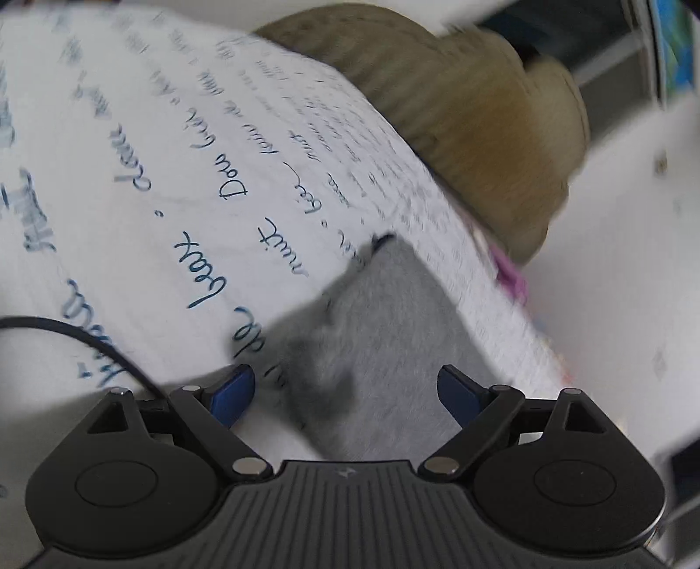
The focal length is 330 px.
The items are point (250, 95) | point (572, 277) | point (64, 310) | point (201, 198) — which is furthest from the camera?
point (572, 277)

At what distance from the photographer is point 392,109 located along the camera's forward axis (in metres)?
0.941

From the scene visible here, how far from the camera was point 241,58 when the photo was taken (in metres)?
0.306

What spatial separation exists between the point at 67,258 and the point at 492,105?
4.189 ft

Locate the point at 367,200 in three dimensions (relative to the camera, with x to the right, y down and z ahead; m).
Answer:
(0.023, -0.106, 0.364)

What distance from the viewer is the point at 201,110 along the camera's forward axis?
0.199 m

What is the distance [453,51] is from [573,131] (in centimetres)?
79.4

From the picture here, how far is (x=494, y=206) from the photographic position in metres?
1.484

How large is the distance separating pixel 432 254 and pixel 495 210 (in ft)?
4.184

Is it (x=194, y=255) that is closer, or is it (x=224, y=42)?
(x=194, y=255)

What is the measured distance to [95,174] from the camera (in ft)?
0.366

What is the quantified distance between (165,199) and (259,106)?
0.631 feet

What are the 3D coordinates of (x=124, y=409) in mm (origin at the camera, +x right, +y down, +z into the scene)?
(-63, 32, 73)

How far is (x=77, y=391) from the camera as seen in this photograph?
0.077m

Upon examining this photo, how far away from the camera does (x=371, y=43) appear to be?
731 mm

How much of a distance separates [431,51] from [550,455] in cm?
107.6

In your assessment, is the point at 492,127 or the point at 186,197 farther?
the point at 492,127

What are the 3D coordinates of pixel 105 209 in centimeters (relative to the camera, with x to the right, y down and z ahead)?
(-10.5, -3.7, 11.2)

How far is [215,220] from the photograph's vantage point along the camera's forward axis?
6.55 inches

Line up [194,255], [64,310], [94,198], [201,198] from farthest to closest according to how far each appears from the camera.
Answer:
[201,198]
[194,255]
[94,198]
[64,310]

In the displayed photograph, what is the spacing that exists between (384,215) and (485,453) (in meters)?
0.341

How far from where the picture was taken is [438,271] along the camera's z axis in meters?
0.436

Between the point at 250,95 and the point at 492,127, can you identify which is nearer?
the point at 250,95
